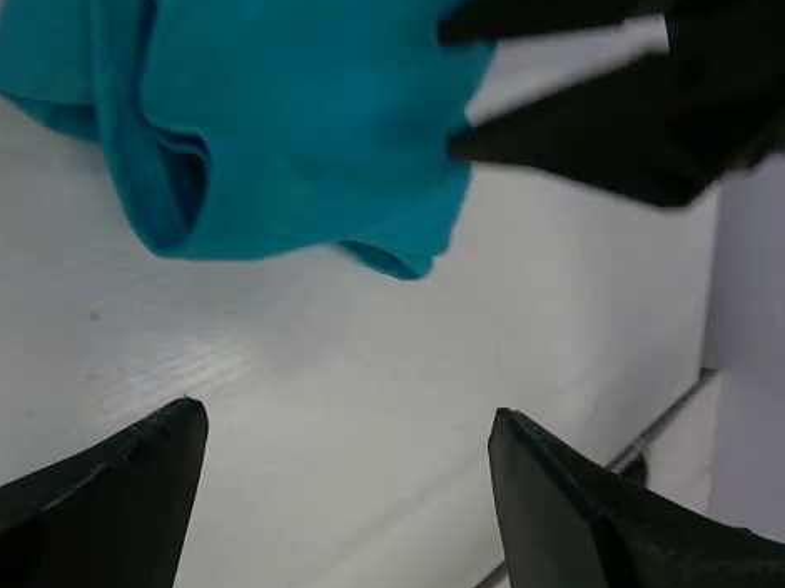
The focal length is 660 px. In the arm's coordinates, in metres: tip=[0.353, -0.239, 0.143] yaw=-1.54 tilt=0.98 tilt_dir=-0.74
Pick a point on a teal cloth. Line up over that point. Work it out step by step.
Teal cloth: at (273, 97)
Where the gripper would land: (100, 331)
Error right in the image ≈ 0.048 m
Error up in the image ≈ 0.081 m
Image right, in the arm's axes = (cos(yaw), sin(yaw)) = (cos(-1.54), sin(-1.54)) = (0.031, -1.000)
Image up, in the arm's axes = (-sin(yaw), cos(yaw)) = (1.000, 0.031)
Move = error right × image right + error up × image up = 0.048 × (0.031, -1.000) + 0.081 × (1.000, 0.031) = (0.082, -0.045) m
Target = tip + move = (0.353, -0.239) + (0.082, -0.045) = (0.435, -0.284) m
Length of the move = √(0.082² + (-0.045)²) = 0.094 m
Lined up before the move (within 0.02 m)? 0.094 ≥ 0.02, so no
